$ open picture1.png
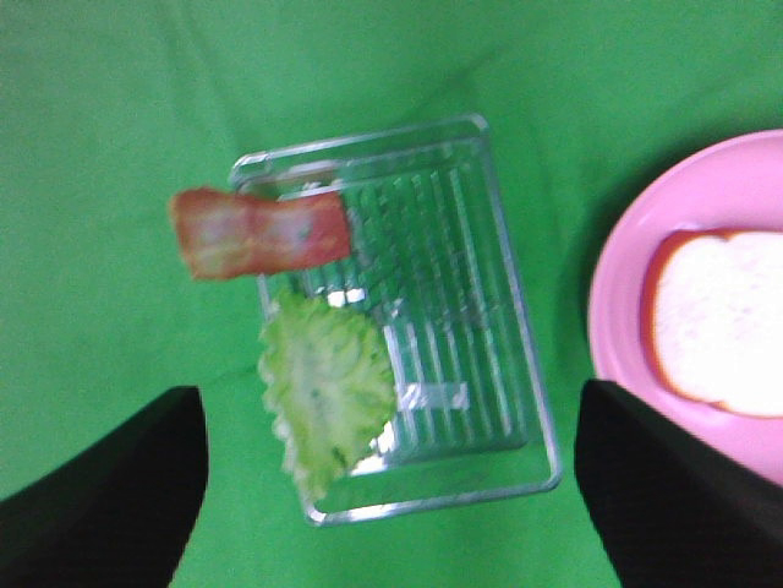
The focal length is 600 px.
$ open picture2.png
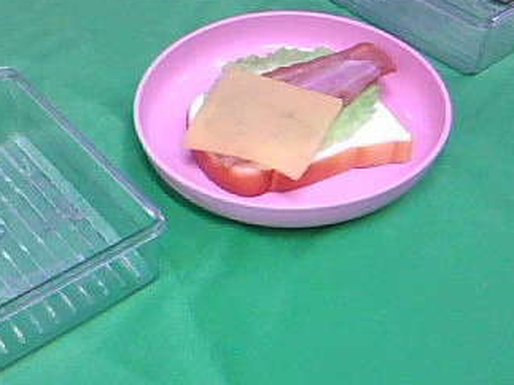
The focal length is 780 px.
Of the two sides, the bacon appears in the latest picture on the right.
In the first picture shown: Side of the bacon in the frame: left.
